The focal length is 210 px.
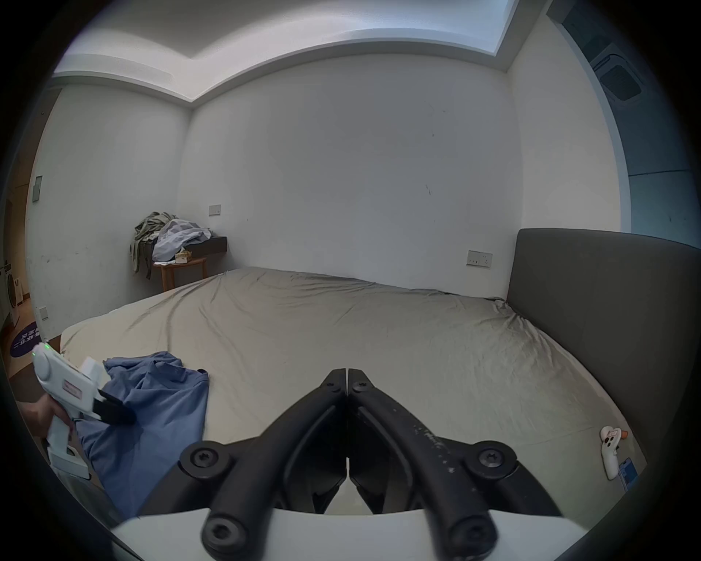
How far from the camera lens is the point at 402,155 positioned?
1.142 m

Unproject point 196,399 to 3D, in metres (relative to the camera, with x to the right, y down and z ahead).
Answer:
(-0.320, 0.246, 0.307)

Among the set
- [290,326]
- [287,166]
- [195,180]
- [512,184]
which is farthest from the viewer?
[195,180]

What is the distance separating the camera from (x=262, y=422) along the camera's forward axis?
0.309 metres

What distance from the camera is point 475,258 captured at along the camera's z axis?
1.167 meters

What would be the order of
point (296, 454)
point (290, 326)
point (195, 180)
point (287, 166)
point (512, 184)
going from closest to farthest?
point (296, 454)
point (290, 326)
point (512, 184)
point (287, 166)
point (195, 180)

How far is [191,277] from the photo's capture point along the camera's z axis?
1304mm

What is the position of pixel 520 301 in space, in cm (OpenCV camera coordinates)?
(98.5, 12.0, 93.6)

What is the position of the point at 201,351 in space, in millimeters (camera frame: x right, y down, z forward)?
(-427, 202, 471)

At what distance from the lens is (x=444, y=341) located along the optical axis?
2.174 feet

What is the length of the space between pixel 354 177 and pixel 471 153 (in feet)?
2.622

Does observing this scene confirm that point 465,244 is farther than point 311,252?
No

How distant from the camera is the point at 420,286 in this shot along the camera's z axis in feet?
4.256

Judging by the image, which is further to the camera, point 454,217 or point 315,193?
point 315,193

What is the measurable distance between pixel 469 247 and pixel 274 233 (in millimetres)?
1366

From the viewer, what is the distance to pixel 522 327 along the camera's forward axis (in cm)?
76.9

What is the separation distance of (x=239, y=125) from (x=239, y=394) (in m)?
2.079

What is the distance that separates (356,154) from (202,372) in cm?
139.6

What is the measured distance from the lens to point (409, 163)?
1145 mm

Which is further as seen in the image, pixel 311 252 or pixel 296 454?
pixel 311 252

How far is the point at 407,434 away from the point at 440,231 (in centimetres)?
131.2

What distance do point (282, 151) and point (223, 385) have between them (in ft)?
5.108

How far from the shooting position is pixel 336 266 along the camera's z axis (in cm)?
140.8
